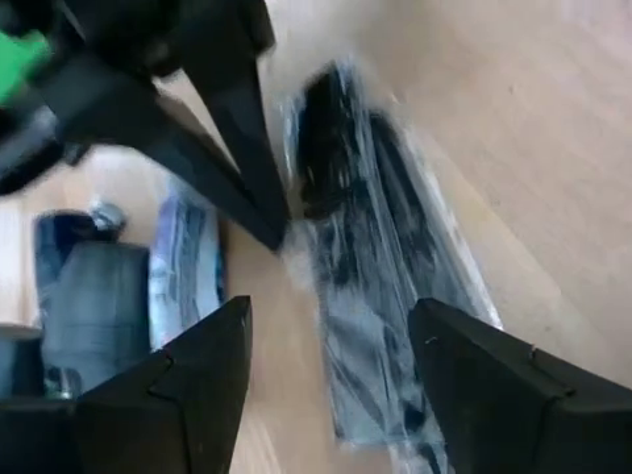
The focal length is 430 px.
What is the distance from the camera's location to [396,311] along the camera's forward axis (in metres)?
0.124

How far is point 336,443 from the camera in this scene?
0.121 metres

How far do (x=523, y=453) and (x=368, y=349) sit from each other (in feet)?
0.203

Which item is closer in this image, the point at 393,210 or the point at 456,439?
the point at 456,439

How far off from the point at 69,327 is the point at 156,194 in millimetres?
83

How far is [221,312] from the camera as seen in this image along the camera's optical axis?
9.2 cm

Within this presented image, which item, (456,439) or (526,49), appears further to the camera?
(526,49)

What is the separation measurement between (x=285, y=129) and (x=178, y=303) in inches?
3.11

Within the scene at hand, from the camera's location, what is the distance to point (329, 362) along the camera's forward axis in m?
0.130

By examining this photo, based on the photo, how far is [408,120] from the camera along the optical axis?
141 mm

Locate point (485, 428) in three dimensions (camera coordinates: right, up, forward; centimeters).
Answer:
(2.9, -3.3, 7.5)

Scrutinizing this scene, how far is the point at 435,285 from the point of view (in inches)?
4.73

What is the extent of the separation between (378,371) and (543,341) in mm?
42

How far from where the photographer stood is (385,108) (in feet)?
0.484

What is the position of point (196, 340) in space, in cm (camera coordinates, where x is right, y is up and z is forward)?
(-2.2, -1.9, 7.7)

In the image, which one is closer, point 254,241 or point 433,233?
point 433,233

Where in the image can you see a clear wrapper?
[373, 303]

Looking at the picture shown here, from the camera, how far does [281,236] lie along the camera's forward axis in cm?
16.1
